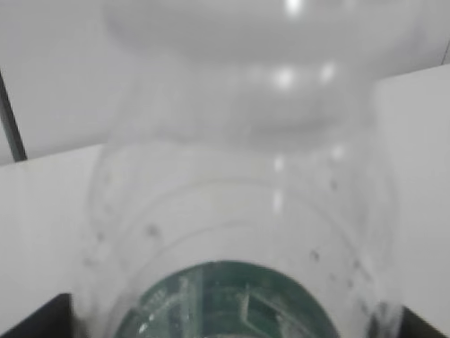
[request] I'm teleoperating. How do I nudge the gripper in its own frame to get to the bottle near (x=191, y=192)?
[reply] 0.9 inches left, 0.8 inches down, 6.1 inches forward
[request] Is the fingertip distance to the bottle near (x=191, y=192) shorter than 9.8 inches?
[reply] Yes
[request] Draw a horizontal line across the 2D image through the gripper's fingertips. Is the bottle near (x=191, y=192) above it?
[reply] Yes
